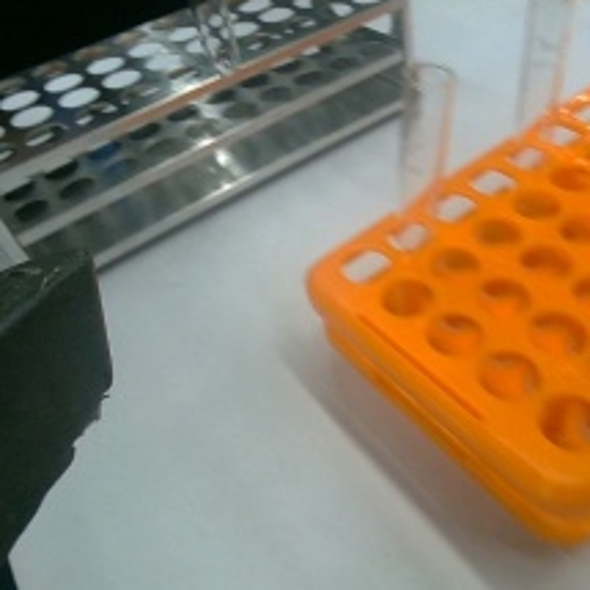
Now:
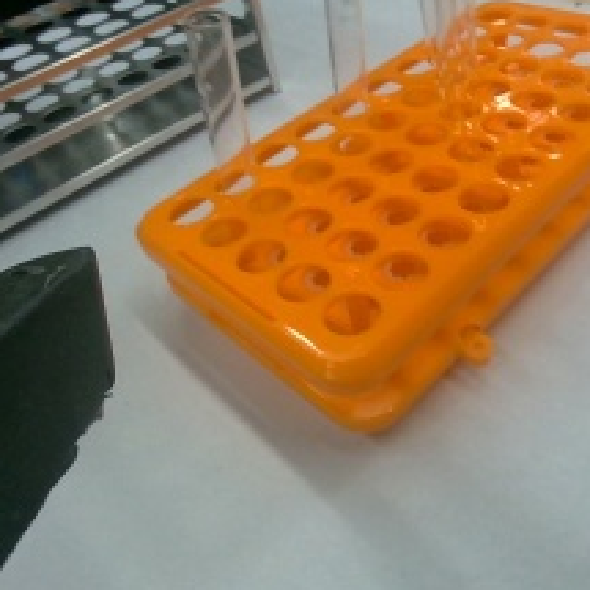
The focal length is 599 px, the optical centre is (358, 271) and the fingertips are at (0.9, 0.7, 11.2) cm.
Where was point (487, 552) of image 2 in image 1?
out of view
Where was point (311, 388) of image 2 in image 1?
[502, 485]
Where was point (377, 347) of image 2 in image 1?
out of view
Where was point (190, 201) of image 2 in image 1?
[361, 252]
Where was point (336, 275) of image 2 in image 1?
[545, 370]
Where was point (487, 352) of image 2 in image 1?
out of view
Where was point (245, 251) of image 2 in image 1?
[434, 325]
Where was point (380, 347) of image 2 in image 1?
out of view
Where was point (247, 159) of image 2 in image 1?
[418, 208]
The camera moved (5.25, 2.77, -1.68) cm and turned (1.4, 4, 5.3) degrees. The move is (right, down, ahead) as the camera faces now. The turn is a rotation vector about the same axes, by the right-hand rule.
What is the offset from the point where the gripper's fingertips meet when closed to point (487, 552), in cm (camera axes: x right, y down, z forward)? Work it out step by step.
Same point in image 1: out of view, so can't triangulate
Depth by eye ~ 17.4 cm
Right of the camera = (x - centre x) * depth / focal length = (487 - 358) * 17.4 / 599 = 3.7 cm
Down from the camera = (y - centre y) * depth / focal length = (552 - 271) * 17.4 / 599 = 8.2 cm
From the fingertips = (right, down, depth) - fingertips = (3.7, 8.2, 17.4) - (0.9, 0.7, 11.2) = (2.8, 7.5, 6.2) cm
Between the fingers? no
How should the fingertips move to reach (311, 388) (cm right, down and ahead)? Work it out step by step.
Same point in image 1: (502, 485)
Lens distortion: small
Corrected for the turn = (502, 485) rotated by (-1.4, -4, -5.3) degrees = (479, 486)
Shift in x = 479 - 311 = 168 px
Pixels from centre = 479 - 358 = 121 px
Depth = (focal length * move right - pixels from centre * move ahead) / shift = (599 * 5.25 - 121 * (-1.68)) / 168 = (3144.75 - (-203.28)) / 168 = 3348.03 / 168 = 19.9 cm
Right of the camera = (x - centre x) * depth / focal length = (311 - 358) * 19.9 / 599 = -1.6 cm
Down from the camera = (y - centre y) * depth / focal length = (388 - 271) * 19.9 / 599 = 3.9 cm
From the fingertips = (right, down, depth) - fingertips = (-1.6, 3.9, 19.9) - (0.9, 0.7, 11.2) = (-2.5, 3.2, 8.7) cm
Between the fingers? no
